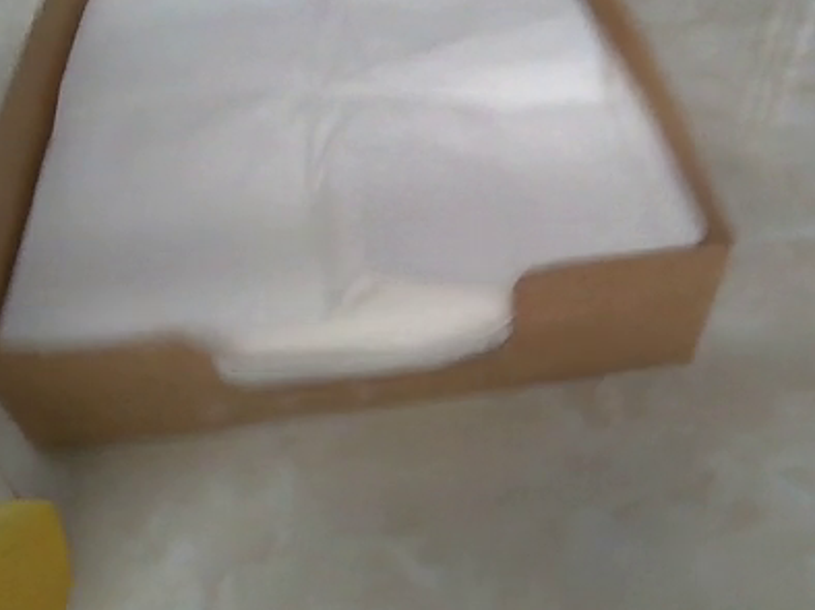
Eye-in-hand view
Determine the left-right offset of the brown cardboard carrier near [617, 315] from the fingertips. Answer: 45 millimetres to the right
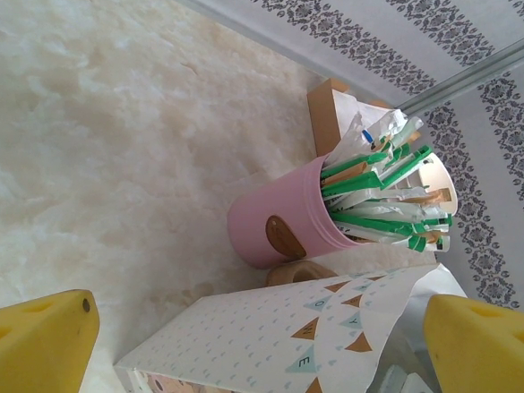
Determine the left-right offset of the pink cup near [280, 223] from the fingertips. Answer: 21 millimetres to the right
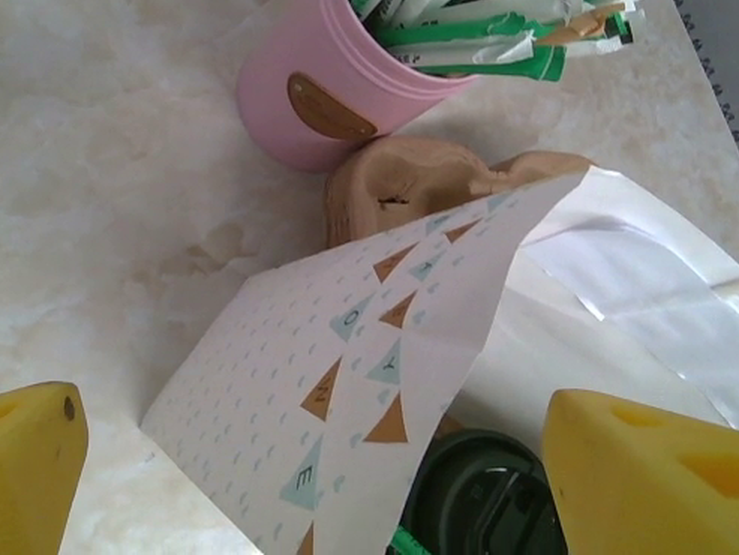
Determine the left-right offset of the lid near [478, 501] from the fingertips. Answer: 75 millimetres to the right
